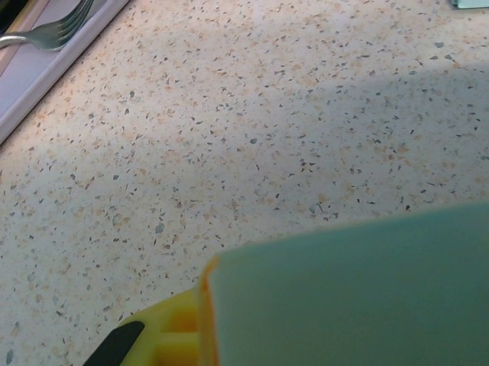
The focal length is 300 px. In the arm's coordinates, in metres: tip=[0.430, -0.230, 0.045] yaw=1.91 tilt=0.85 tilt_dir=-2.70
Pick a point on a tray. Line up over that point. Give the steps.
Tray: at (26, 80)
Going straight down, the gripper lands at: (258, 293)
Gap right in the image: about -0.141 m
Gap up in the image: about 0.123 m
Image right, in the arm's axes = (cos(yaw), sin(yaw)) = (cos(1.91), sin(1.91)) = (-0.333, 0.943)
Image up, in the arm's axes = (-sin(yaw), cos(yaw)) = (-0.943, -0.333)
Move = gap right * image right + gap up * image up = -0.141 * (-0.333, 0.943) + 0.123 * (-0.943, -0.333) = (-0.069, -0.174) m
Target = tip + move = (0.430, -0.230) + (-0.069, -0.174) = (0.361, -0.404) m
Length of the move = sqrt((-0.069)^2 + (-0.174)^2) = 0.187 m
Lined up before the move (within 0.02 m)? 0.187 >= 0.02, so no
